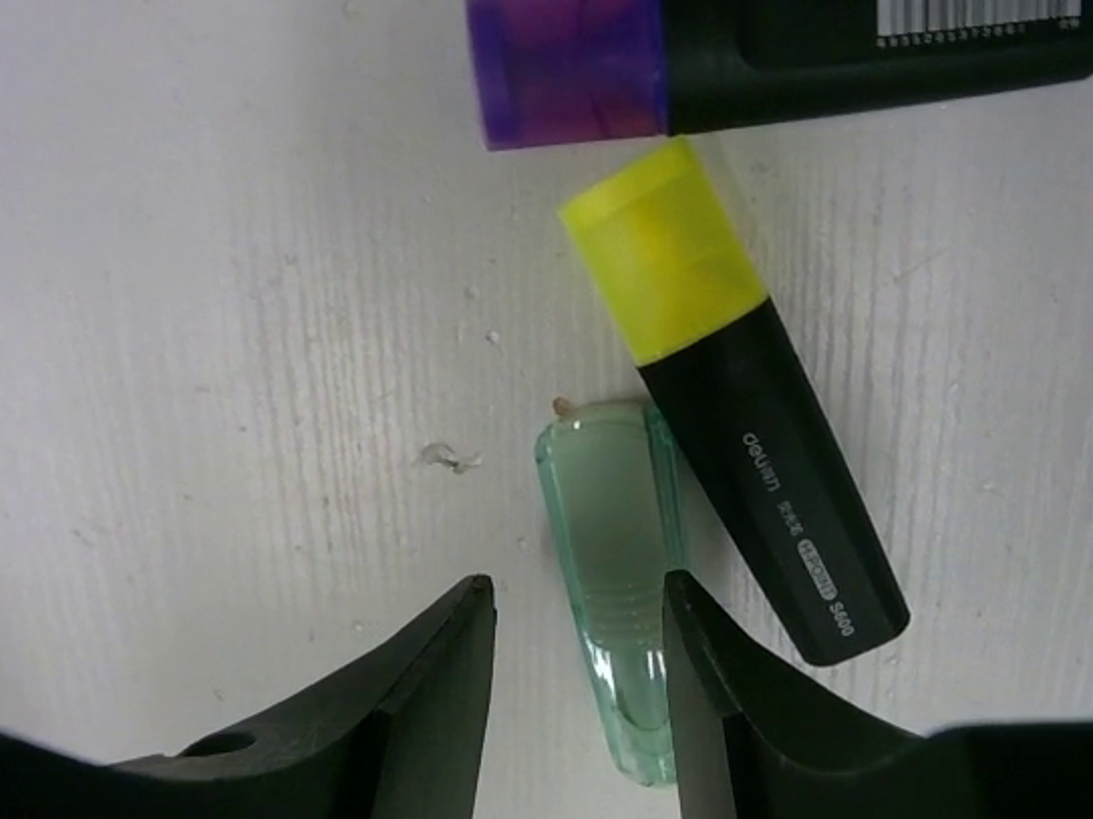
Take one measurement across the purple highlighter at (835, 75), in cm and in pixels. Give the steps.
True span ≈ 10.2 cm
Edge pixels: (476, 75), (1089, 75)
Span in the image = 1089 − 476 = 613 px
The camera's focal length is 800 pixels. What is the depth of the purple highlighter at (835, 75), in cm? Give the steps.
Distance = focal length × true span / span in the image = 800 × 10.2 / 613 = 13.3 cm
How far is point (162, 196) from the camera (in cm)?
15.5
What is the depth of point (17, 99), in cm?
15.2
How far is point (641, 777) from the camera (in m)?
0.18
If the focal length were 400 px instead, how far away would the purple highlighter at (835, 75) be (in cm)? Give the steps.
Distance = focal length × true span / span in the image = 400 × 10.2 / 613 = 6.7 cm
